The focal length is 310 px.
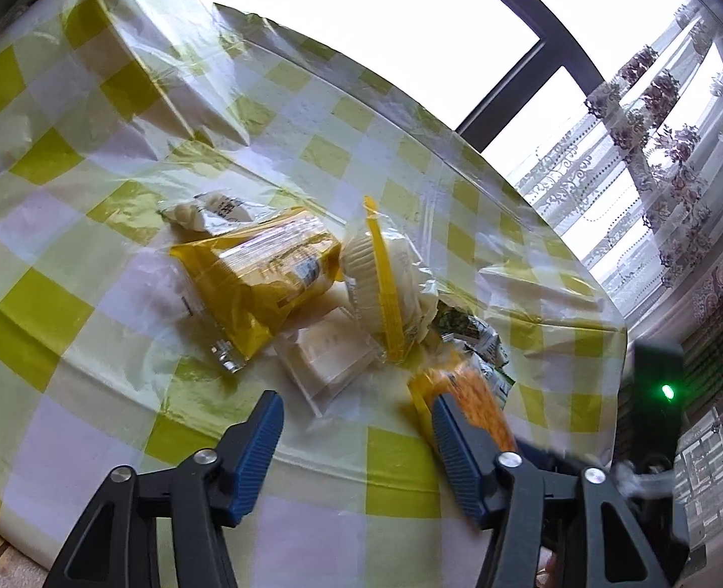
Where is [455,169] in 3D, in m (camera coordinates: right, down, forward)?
(0.162, -0.217, 0.490)

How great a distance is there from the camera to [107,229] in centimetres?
14.6

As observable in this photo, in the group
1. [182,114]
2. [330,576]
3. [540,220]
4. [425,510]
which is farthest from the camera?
[540,220]

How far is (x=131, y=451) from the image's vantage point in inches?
3.56

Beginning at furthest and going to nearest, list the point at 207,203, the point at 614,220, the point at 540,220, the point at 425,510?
1. the point at 614,220
2. the point at 540,220
3. the point at 207,203
4. the point at 425,510

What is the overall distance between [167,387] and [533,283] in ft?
1.561

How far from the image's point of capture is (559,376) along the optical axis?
362 millimetres

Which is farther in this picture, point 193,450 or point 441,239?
point 441,239

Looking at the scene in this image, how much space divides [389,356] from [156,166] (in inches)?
9.74

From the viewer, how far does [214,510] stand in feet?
0.188

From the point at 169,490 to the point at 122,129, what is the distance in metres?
0.292

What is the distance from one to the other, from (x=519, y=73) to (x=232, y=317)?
0.792 meters

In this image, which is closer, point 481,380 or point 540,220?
point 481,380

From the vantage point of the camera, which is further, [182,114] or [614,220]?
[614,220]

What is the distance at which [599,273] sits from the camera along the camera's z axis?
76.9 centimetres

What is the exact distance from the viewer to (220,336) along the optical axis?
138 millimetres

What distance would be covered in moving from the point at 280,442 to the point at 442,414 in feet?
0.272

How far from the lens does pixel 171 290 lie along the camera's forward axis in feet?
0.504

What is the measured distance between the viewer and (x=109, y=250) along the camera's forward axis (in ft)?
0.460

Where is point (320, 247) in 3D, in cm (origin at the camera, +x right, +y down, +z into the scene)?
(-2.7, -3.0, 19.7)

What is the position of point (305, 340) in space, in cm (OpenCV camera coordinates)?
(-3.0, 2.5, 16.5)

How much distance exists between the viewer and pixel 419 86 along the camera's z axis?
1.968 feet

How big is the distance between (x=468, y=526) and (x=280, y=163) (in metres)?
0.382
